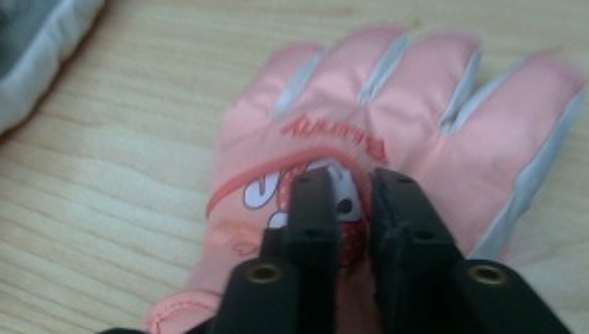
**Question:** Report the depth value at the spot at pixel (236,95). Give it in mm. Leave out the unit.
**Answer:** 189

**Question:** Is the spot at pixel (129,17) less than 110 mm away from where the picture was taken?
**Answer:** No

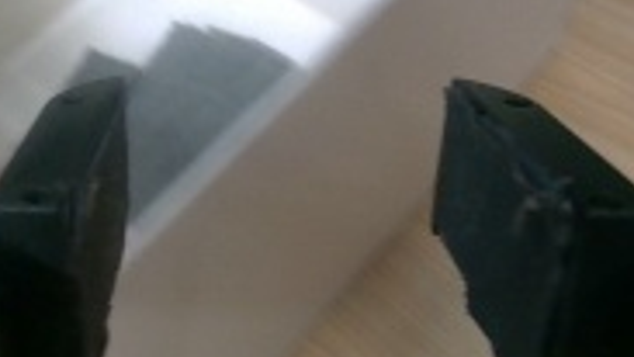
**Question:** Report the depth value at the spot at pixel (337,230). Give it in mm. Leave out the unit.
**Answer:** 249

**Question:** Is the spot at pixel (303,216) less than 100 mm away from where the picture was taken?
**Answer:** No

